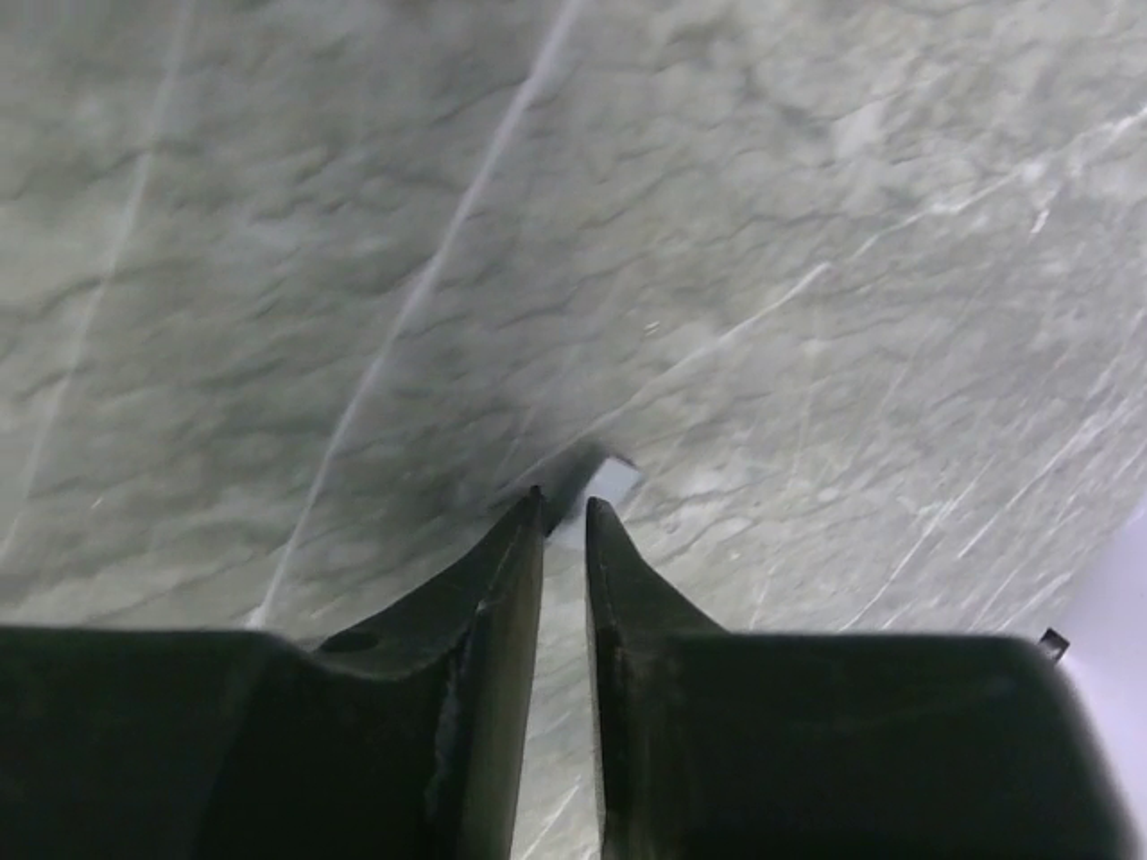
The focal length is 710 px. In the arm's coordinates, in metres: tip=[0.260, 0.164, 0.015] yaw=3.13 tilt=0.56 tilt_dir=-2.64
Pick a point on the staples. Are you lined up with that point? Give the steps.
Staples: at (610, 481)
Going straight down, the gripper lands at: (548, 496)
Gap right in the picture ≈ 0.014 m
Gap up in the picture ≈ 0.000 m
Picture right, in the arm's axes = (cos(yaw), sin(yaw)) = (cos(3.13), sin(3.13)) = (-1.000, 0.012)
Picture up, in the arm's axes = (-sin(yaw), cos(yaw)) = (-0.012, -1.000)
Move = gap right × picture right + gap up × picture up = 0.014 × (-1.000, 0.012) + 0.000 × (-0.012, -1.000) = (-0.014, 0.000) m
New position = tip + move = (0.260, 0.164) + (-0.014, 0.000) = (0.246, 0.164) m
Distance to move = √((-0.014)² + 0.000²) = 0.014 m
Lined up (within 0.02 m)? 0.014 < 0.02, so yes
